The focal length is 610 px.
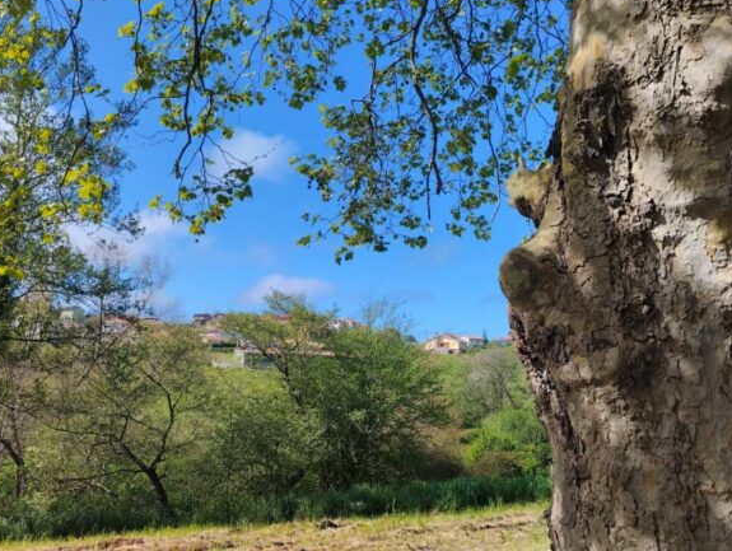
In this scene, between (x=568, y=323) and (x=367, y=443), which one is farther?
(x=367, y=443)

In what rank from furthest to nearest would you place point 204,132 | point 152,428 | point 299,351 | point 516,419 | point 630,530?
point 516,419 → point 299,351 → point 152,428 → point 204,132 → point 630,530

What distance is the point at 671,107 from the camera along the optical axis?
1.43m

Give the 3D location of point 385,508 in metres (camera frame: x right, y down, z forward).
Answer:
(0.35, 4.32, 11.31)

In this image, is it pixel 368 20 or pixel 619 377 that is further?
pixel 368 20

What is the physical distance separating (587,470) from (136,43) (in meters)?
4.77

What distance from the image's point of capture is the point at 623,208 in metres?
1.48

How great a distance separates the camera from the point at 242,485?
14770 millimetres

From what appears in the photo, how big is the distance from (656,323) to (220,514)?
1105 cm

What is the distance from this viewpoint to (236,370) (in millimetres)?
17118

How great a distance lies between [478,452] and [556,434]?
21.1 metres

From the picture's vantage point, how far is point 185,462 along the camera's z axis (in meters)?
14.7

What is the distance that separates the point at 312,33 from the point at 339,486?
13.0 metres

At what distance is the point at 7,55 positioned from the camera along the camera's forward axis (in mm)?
4702

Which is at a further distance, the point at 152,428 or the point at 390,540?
the point at 152,428

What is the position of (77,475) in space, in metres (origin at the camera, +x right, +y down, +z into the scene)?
(-6.46, 4.47, 13.66)

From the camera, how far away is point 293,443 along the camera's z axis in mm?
15236

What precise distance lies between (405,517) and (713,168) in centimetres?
921

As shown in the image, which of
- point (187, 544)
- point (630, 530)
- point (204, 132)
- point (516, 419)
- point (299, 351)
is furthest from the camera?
point (516, 419)

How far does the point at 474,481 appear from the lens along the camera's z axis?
494 inches

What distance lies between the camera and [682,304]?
4.49ft

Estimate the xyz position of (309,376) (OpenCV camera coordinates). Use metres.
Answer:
(-1.53, 2.75, 16.66)

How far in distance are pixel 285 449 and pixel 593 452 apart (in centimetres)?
1441
